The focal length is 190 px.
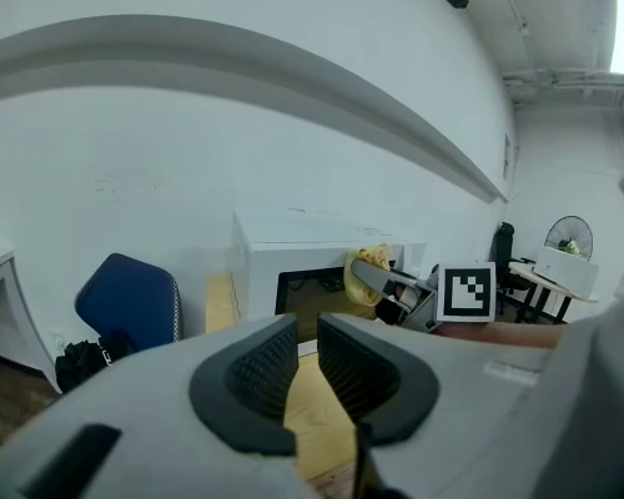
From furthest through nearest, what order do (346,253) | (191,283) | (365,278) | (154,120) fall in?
1. (191,283)
2. (154,120)
3. (346,253)
4. (365,278)

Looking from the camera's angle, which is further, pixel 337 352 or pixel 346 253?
pixel 346 253

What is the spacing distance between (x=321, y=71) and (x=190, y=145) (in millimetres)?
491

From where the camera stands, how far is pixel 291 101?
1.765ft

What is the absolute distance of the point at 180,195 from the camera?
1.610 feet

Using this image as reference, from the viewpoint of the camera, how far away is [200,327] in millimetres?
667

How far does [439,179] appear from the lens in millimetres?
1103

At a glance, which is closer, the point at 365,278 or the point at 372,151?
the point at 365,278

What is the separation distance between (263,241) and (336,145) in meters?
0.594

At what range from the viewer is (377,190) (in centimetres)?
85.3

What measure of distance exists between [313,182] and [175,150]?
1.612 feet

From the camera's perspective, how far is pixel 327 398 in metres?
0.301

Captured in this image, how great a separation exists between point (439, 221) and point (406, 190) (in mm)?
536

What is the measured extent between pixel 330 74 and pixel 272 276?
65.9cm

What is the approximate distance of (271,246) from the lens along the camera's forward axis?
0.264 metres

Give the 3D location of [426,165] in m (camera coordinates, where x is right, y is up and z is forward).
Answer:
(0.709, 0.499, 0.987)

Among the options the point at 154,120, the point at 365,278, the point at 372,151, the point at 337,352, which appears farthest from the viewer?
the point at 372,151

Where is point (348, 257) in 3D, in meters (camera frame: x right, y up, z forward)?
(0.060, -0.014, 0.305)

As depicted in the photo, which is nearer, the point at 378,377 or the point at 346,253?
the point at 378,377

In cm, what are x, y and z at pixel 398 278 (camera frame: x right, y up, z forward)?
(11.2, -4.0, 23.4)

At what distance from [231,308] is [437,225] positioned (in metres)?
1.414

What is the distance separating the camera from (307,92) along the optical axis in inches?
21.61

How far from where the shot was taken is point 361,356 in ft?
0.259
